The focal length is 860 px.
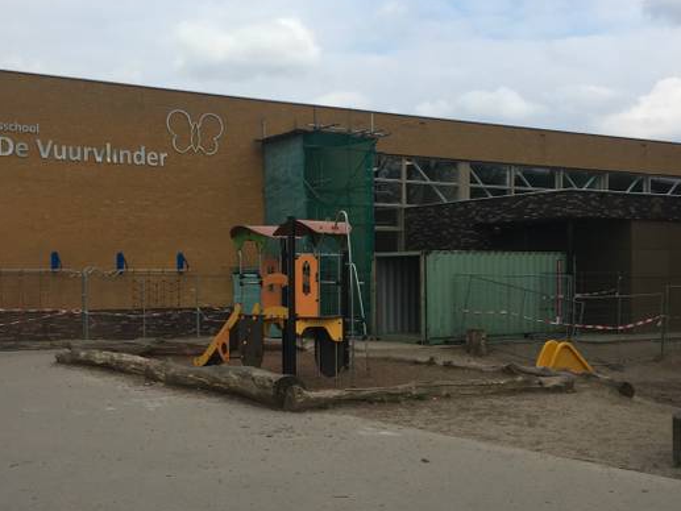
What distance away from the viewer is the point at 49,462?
7822mm

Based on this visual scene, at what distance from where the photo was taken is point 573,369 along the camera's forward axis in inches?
607

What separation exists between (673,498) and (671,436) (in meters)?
3.14

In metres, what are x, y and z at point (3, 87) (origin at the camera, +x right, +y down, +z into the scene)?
(-9.03, -4.50, 22.83)

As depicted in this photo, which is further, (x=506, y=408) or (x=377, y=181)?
(x=377, y=181)

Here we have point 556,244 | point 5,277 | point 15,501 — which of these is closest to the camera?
point 15,501

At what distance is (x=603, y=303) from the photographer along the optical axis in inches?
940

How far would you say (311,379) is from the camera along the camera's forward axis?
45.0 feet

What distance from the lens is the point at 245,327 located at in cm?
1342

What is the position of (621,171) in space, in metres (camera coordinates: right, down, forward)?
(11.53, -3.44, 35.25)

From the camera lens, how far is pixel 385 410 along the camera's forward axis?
10923mm

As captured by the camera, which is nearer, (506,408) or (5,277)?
(506,408)

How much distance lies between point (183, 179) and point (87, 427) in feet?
54.0

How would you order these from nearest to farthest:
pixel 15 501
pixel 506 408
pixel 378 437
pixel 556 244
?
pixel 15 501
pixel 378 437
pixel 506 408
pixel 556 244

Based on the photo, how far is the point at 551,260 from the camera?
24278 mm

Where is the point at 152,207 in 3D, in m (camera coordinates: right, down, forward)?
(-5.50, -1.40, 24.92)

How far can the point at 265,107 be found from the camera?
27.0 meters

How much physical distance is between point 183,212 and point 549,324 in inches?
436

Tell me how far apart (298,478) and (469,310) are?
52.4ft

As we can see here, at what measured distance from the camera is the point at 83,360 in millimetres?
16198

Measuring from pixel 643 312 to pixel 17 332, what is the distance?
55.5 ft

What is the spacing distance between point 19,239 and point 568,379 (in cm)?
1587

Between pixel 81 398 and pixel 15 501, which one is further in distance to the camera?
pixel 81 398
